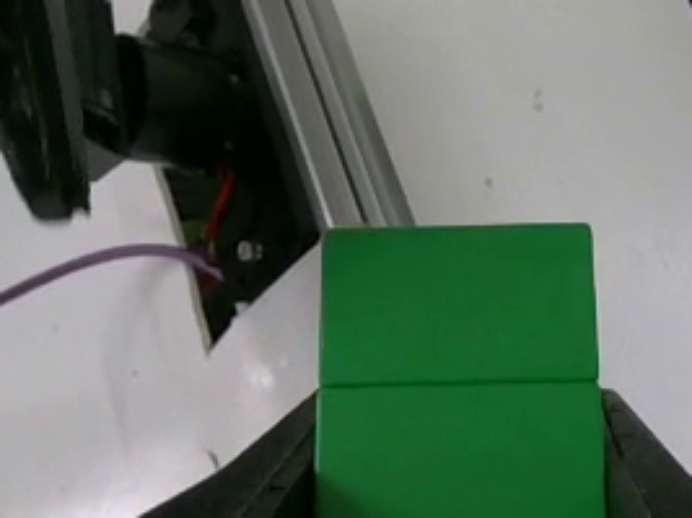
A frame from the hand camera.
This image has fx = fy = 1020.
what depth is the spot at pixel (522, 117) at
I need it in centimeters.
around 40.7 centimeters

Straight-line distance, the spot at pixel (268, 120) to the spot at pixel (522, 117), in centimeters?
around 16.3 centimeters

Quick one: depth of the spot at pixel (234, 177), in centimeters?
around 53.9 centimeters

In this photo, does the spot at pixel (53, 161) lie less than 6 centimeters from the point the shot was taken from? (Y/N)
N

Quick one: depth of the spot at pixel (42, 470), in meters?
around 0.726 meters

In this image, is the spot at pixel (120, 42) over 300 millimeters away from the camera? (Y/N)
Y

